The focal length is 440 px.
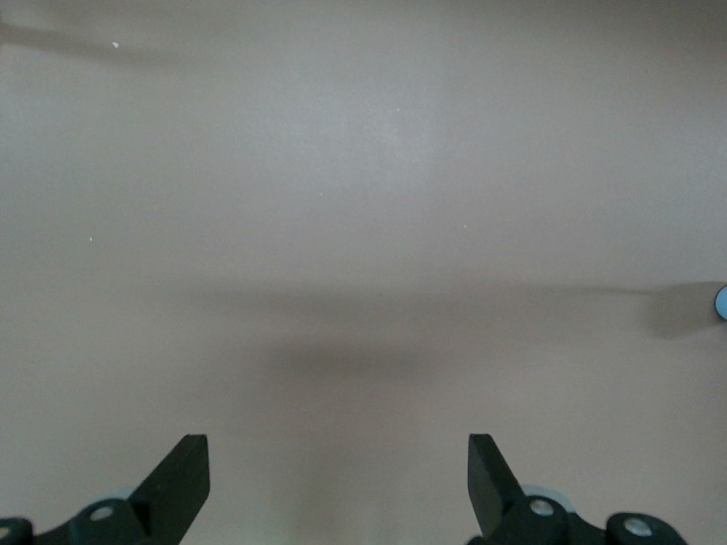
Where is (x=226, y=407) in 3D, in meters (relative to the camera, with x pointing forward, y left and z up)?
(0.629, 0.201, -0.186)

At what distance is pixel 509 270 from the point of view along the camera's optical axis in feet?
1.980

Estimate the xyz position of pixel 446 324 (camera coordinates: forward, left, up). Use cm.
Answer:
(61.6, -11.2, -6.5)

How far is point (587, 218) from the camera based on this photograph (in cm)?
59.3

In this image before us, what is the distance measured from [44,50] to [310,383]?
0.534 metres

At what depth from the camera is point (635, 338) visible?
630 millimetres

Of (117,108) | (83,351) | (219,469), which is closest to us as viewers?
(117,108)

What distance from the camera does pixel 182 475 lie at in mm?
131

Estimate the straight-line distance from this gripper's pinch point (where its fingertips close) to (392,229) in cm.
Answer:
44.3

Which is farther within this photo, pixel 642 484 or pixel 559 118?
pixel 642 484

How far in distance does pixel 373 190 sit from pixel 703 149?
44.3cm

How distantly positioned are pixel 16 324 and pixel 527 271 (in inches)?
27.64

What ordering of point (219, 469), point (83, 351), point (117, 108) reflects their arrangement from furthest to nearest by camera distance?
point (219, 469), point (83, 351), point (117, 108)

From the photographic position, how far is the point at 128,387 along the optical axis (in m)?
0.618

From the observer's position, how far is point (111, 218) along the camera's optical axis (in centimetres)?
57.1

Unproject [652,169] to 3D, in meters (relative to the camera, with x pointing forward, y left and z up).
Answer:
(0.583, -0.381, 0.144)

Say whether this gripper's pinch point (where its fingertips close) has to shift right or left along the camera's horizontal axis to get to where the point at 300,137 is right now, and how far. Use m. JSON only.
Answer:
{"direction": "left", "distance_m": 0.074}

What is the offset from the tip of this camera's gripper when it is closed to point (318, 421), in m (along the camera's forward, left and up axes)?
(0.475, 0.060, -0.148)

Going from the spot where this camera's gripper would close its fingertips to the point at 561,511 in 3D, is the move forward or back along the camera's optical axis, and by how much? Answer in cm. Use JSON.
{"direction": "back", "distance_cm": 6.4}

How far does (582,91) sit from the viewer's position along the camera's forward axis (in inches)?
22.04

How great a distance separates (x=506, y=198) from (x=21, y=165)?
0.625 m

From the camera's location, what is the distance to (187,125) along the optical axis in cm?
55.1

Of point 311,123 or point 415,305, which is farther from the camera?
point 415,305

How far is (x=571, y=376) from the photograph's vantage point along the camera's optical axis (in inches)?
25.14

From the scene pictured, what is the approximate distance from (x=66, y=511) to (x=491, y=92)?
0.849 m

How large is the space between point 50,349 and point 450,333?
55.5 cm

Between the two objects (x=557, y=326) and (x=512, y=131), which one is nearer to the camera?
(x=512, y=131)
